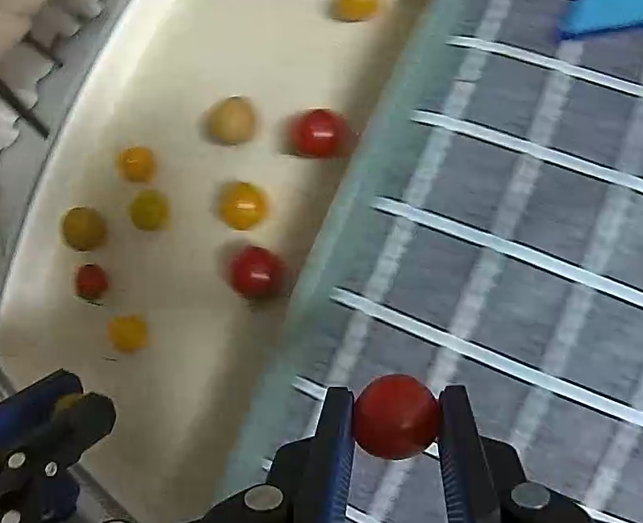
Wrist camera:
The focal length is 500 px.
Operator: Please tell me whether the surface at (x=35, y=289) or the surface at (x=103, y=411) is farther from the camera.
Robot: the surface at (x=35, y=289)
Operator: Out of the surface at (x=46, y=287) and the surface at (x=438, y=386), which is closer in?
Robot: the surface at (x=438, y=386)
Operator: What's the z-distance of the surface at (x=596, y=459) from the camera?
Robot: 156 mm
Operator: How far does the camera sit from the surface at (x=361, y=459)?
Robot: 196 mm
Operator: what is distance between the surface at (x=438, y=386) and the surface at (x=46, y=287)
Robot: 258 mm
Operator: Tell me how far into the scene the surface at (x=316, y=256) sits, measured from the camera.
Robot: 183 mm
